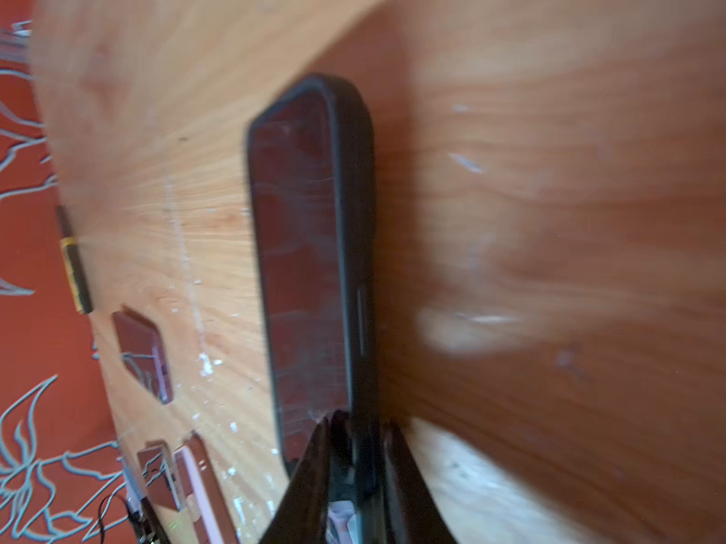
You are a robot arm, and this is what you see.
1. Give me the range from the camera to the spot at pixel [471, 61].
Its depth is about 7.1 centimeters.
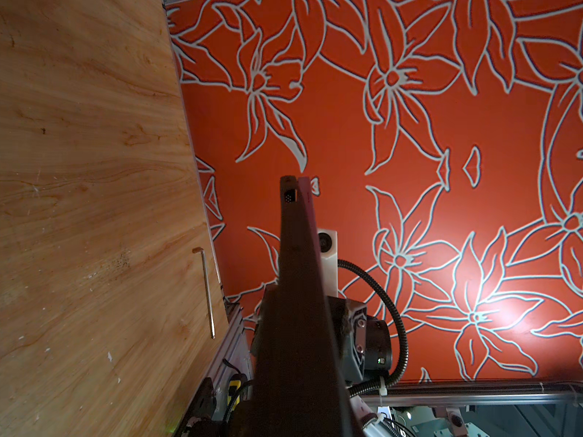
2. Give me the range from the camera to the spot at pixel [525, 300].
Its depth is about 61.1 centimeters.
